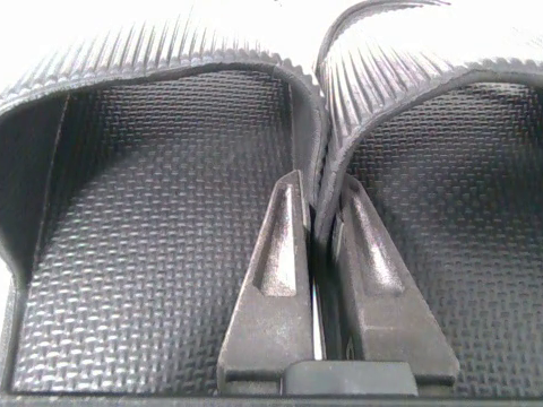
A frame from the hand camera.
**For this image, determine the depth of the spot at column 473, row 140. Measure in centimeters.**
14 centimetres

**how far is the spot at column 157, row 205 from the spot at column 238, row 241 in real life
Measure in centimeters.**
3 centimetres

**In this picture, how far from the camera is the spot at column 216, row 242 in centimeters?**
13 centimetres

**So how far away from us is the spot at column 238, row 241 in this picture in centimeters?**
13 centimetres

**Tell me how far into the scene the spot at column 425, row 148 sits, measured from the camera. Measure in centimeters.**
14 centimetres

